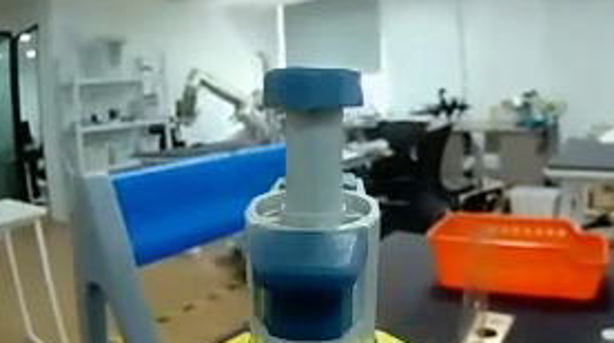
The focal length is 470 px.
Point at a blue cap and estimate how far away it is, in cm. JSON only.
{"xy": [298, 85], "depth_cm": 7.3}
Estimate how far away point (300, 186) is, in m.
0.078
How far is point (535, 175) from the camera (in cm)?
379.6
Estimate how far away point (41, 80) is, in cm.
455.3
